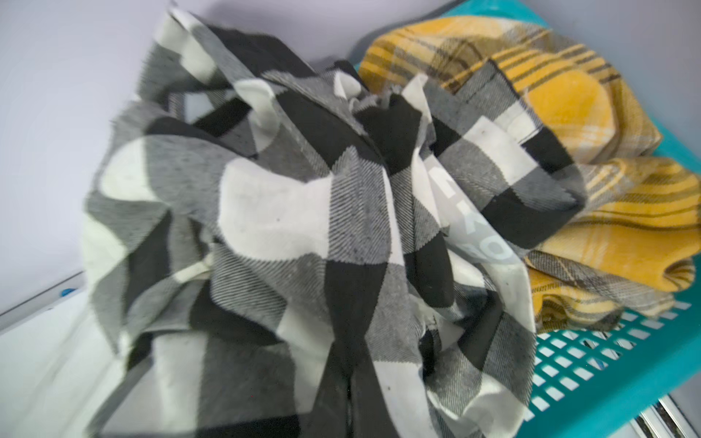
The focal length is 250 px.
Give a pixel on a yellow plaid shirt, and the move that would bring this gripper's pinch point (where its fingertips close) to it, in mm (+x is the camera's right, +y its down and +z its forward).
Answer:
(568,103), offset (131, -111, 50)

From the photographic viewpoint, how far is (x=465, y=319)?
142 millimetres

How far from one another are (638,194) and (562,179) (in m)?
0.070

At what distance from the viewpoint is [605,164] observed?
138mm

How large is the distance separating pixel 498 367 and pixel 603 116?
0.148 m

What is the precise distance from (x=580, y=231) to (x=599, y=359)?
0.072 metres

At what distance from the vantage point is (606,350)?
0.154 m

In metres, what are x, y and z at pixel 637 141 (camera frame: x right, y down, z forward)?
(0.167, -0.038, 0.141)

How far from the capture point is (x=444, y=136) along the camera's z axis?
5.23 inches

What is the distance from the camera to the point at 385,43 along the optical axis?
176 millimetres

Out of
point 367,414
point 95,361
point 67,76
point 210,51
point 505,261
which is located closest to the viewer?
point 367,414

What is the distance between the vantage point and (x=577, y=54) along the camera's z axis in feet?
0.523

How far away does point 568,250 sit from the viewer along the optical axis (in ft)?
0.516

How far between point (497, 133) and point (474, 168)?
0.066 ft

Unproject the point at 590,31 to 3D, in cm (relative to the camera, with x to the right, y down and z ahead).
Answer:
(16.4, -11.4, 16.6)

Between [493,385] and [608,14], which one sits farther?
[608,14]

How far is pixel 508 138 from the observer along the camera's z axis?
0.400ft

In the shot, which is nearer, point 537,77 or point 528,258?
point 537,77
